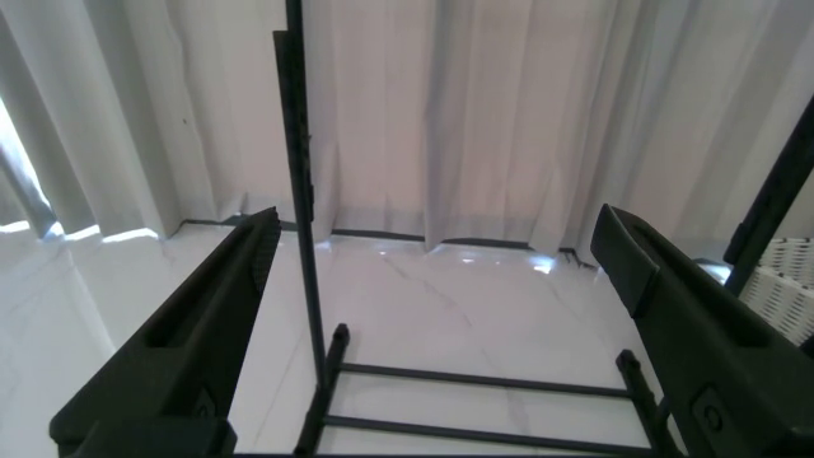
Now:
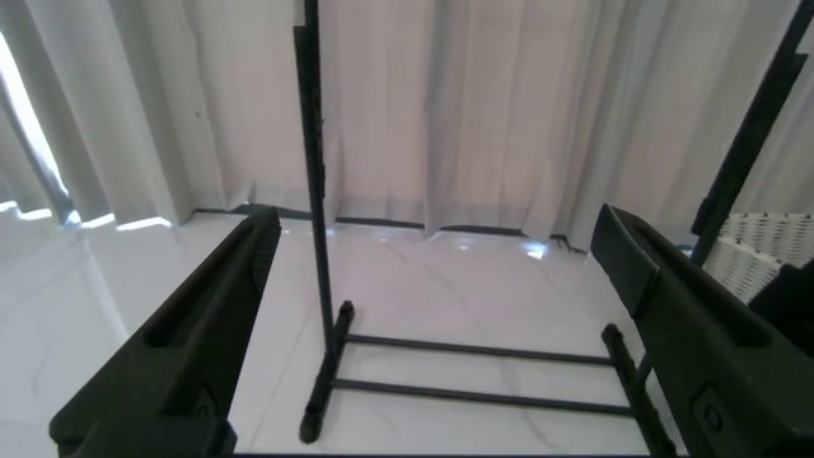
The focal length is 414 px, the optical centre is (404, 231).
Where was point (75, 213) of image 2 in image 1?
[58, 224]
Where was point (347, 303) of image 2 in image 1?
[342, 327]
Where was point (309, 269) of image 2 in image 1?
[302, 286]
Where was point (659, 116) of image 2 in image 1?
[677, 124]
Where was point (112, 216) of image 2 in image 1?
[97, 228]
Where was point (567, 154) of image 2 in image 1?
[578, 164]
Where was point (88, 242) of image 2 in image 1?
[71, 255]
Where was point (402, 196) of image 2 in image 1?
[401, 206]
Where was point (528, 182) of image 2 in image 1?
[535, 193]
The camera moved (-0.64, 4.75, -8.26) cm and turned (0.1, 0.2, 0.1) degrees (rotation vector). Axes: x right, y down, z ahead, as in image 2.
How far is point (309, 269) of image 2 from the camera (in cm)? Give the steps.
Match in image 1: (302, 286)
Lens distortion: small
With the camera's turn undone = (302, 286) rotated by (-0.1, -0.2, -0.1) degrees = (301, 287)
Shift in y = 287 - 269 = 18 px
Pixels from centre = 287 - 231 = 56 px
Depth = (focal length × move down - pixels from centre × move ahead) / shift = (414 × 4.75 - 56 × (-8.26)) / 18 = (1966.5 - (-462.56)) / 18 = 2429.06 / 18 = 134.9 cm
